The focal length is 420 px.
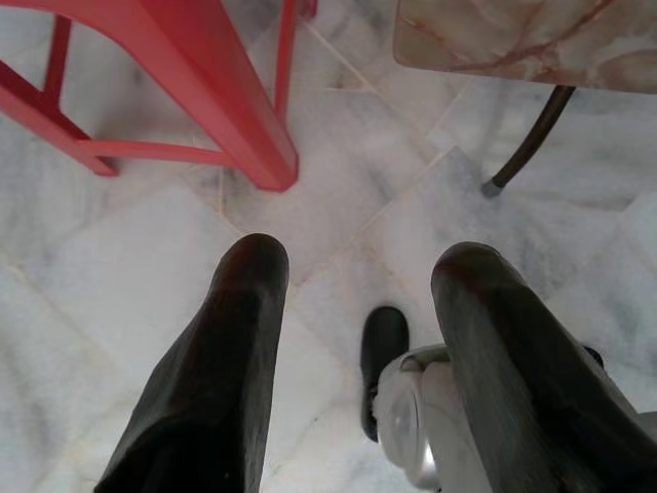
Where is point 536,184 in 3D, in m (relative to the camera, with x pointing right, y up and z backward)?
(0.327, 0.096, -0.650)

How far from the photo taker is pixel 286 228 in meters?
0.659

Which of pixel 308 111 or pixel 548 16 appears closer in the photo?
pixel 548 16

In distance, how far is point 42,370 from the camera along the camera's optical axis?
660mm

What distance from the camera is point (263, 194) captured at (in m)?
0.663

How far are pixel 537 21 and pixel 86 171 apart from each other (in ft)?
2.197

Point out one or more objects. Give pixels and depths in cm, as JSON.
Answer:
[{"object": "red stool", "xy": [231, 98], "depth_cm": 39.7}, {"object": "floor", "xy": [339, 205], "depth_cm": 65.9}]

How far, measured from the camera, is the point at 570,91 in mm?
481

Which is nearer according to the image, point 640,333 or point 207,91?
point 207,91

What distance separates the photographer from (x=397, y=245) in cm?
65.1

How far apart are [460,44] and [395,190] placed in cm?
31.2

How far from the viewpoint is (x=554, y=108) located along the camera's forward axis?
1.632ft

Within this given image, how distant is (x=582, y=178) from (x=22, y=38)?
0.954 meters

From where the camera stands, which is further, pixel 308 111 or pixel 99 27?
pixel 308 111

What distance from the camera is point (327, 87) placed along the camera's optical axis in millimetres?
673

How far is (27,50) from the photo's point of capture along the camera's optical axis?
69.7 centimetres

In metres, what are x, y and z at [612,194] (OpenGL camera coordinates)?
(0.447, 0.079, -0.646)

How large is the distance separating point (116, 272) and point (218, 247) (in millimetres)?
171
